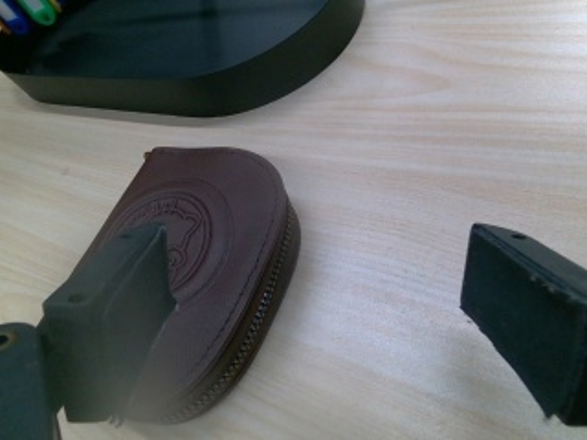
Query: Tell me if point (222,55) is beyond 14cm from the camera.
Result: yep
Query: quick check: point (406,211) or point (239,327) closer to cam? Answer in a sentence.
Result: That would be point (239,327).
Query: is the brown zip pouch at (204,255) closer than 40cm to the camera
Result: yep
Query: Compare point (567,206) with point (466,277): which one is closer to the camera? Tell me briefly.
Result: point (466,277)
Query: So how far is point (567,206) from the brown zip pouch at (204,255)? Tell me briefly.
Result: roughly 13.2cm
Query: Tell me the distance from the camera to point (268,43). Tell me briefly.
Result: 23.8cm or so.
